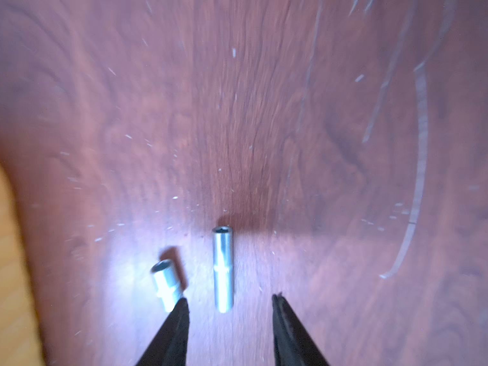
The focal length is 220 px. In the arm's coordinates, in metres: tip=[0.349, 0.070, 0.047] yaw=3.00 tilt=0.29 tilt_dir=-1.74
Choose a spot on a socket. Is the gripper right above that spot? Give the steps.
Socket: pixel (223, 269)
Spot straight below the gripper: (235, 269)
Gap right in the picture ≈ -0.007 m
Gap up in the picture ≈ 0.002 m
Picture right, in the arm's axes = (cos(yaw), sin(yaw)) = (cos(3.00), sin(3.00)) = (-0.990, 0.141)
Picture up, in the arm's axes = (-sin(yaw), cos(yaw)) = (-0.141, -0.990)
Move = gap right × picture right + gap up × picture up = -0.007 × (-0.990, 0.141) + 0.002 × (-0.141, -0.990) = (0.007, -0.003) m
Goal = tip + move = (0.349, 0.070) + (0.007, -0.003) = (0.356, 0.067) m
Length of the move = √(0.007² + (-0.003)²) = 0.008 m
Lined up (within 0.02 m)? 0.008 < 0.02, so yes
